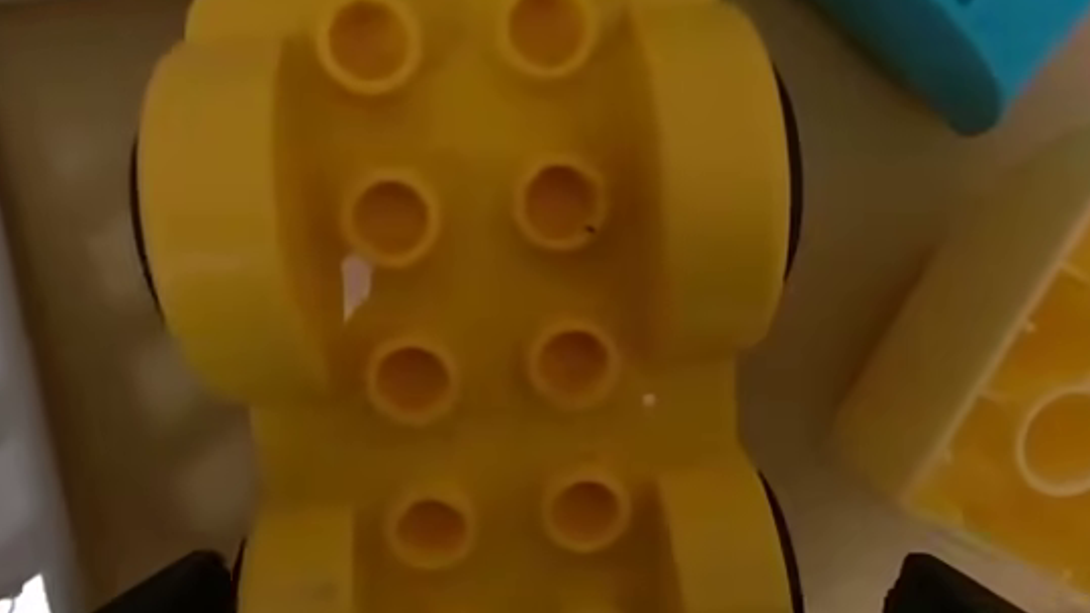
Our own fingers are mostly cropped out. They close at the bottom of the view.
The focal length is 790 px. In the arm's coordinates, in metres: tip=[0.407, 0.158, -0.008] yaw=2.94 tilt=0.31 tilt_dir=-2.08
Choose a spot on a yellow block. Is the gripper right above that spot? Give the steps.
Yellow block: at (468, 199)
Spot straight below the gripper: (559, 599)
Error right in the picture ≈ -0.010 m
Error up in the picture ≈ 0.048 m
Picture right, in the arm's axes = (cos(yaw), sin(yaw)) = (cos(2.94), sin(2.94)) = (-0.980, 0.200)
Picture up, in the arm's axes = (-sin(yaw), cos(yaw)) = (-0.200, -0.980)
Move = error right × picture right + error up × picture up = -0.010 × (-0.980, 0.200) + 0.048 × (-0.200, -0.980) = (0.000, -0.049) m
New position = tip + move = (0.407, 0.158) + (0.000, -0.049) = (0.407, 0.109) m
Length of the move = √(0.000² + (-0.049)²) = 0.049 m
Lined up (within 0.02 m)? 0.049 ≥ 0.02, so no
